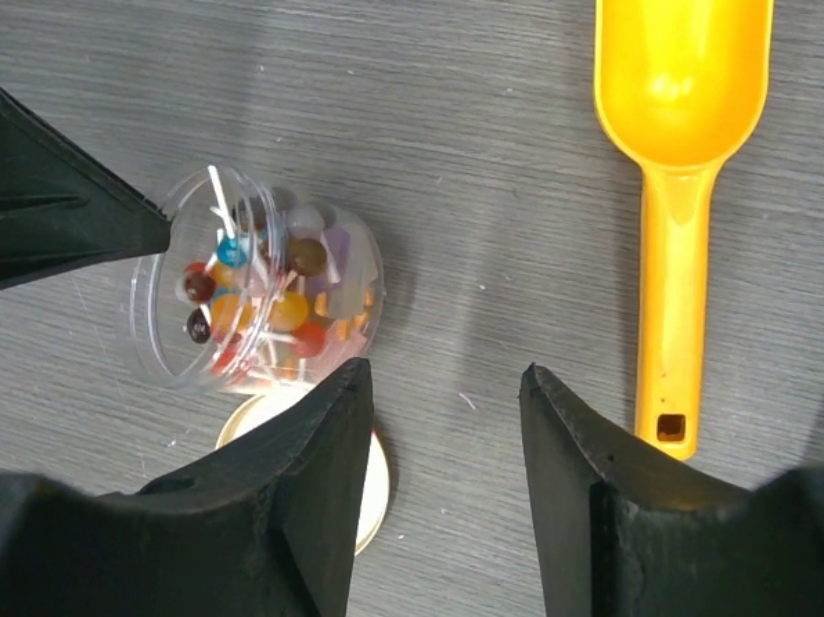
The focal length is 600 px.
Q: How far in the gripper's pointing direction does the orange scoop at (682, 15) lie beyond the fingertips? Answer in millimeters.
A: 122 mm
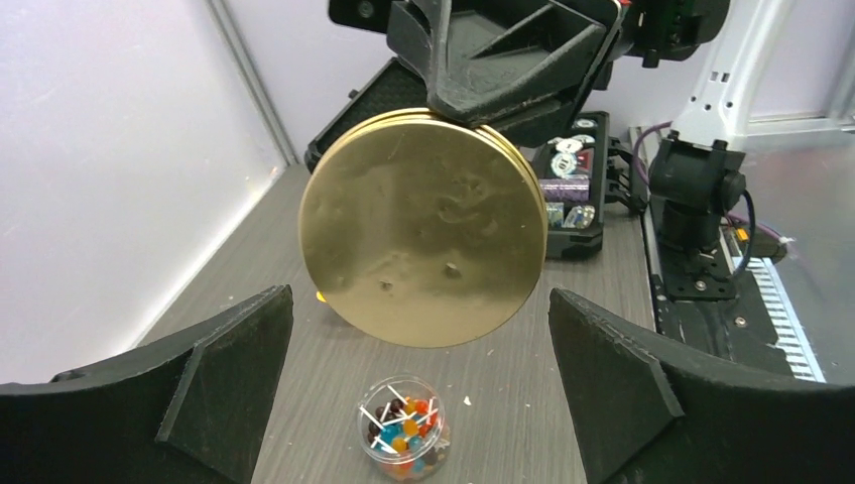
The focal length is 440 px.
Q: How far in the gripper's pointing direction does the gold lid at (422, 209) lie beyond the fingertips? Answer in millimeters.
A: 14 mm
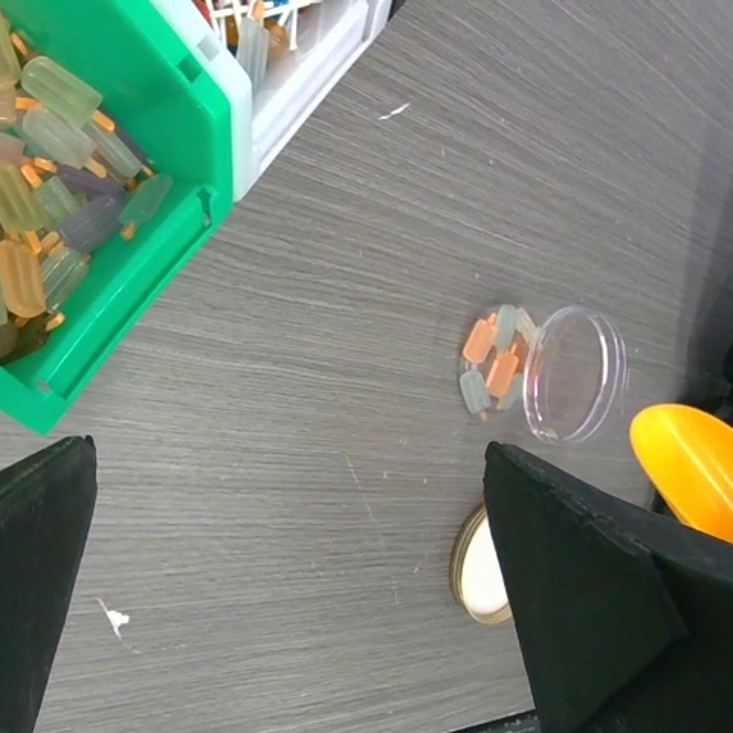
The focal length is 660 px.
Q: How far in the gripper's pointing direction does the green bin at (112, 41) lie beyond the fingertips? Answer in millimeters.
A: 130 mm
